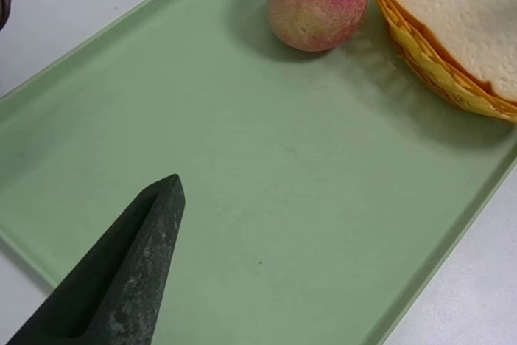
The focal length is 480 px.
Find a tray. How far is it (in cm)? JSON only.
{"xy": [340, 172], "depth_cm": 32.3}
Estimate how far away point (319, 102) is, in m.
0.339
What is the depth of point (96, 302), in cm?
8.2
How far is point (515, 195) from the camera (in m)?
0.346
